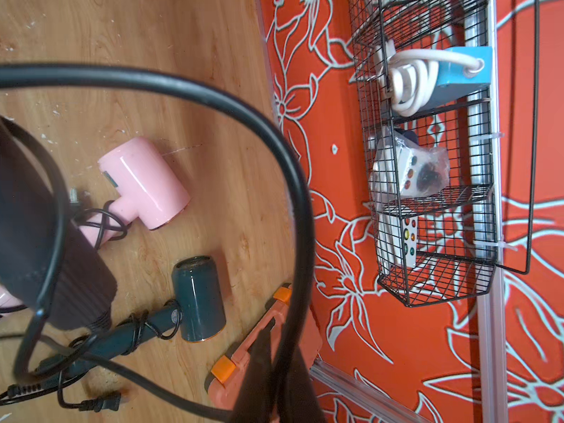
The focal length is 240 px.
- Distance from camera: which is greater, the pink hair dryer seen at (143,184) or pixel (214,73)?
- My answer is pixel (214,73).
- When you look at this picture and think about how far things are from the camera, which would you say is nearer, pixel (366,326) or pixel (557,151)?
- Closer: pixel (557,151)
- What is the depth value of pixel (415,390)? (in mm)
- Depth: 543 millimeters.
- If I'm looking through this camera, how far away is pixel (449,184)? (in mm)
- Pixel (449,184) sits about 394 millimeters away.
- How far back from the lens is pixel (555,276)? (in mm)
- Approximately 338 millimeters.
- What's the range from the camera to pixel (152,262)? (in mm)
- 345 millimeters from the camera.
